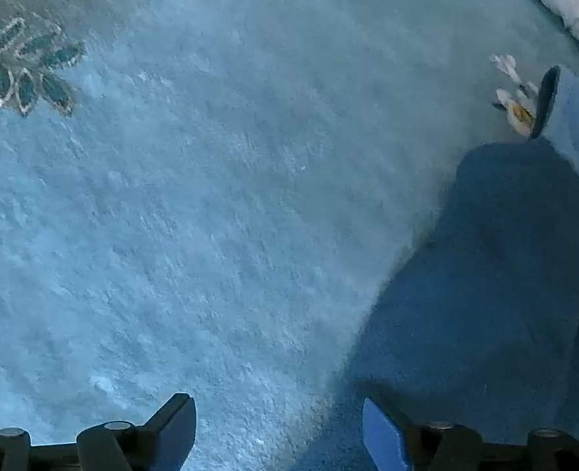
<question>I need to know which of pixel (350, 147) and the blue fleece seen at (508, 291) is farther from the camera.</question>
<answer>It's pixel (350, 147).</answer>
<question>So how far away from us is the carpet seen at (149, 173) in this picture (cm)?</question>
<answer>It's 21.9 cm away.</answer>
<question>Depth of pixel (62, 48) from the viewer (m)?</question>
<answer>0.222 m from the camera.</answer>
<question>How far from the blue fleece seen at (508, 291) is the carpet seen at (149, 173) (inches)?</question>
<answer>About 7.3 in apart.</answer>
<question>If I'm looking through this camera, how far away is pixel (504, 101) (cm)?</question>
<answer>It's 33.9 cm away.</answer>
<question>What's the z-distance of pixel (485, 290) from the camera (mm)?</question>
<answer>I'd estimate 232 mm.</answer>
